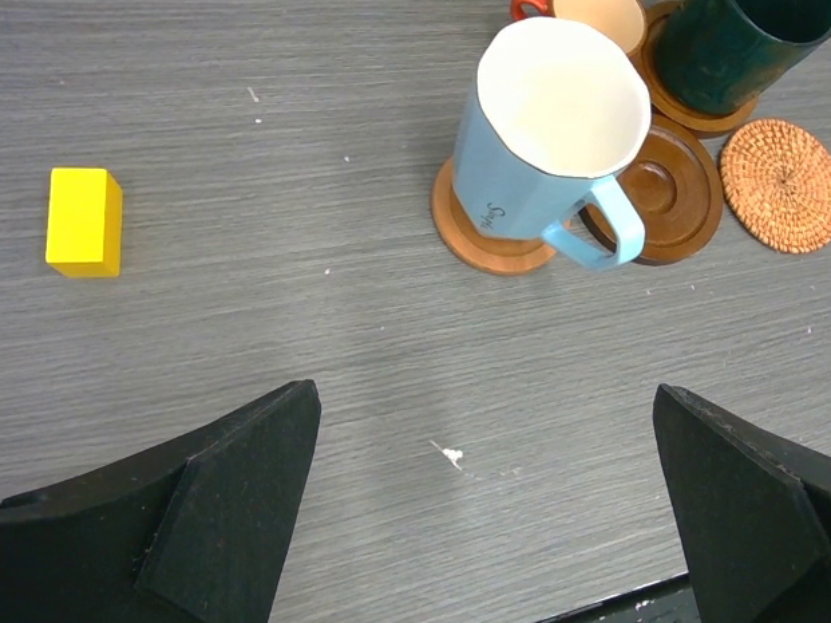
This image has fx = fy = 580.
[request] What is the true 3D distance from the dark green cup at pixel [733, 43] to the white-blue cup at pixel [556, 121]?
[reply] 6.8 inches
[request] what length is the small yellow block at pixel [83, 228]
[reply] 2.1 inches
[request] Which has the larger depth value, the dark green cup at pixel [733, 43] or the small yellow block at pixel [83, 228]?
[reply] The dark green cup
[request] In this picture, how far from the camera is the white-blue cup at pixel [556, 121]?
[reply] 10.1 inches
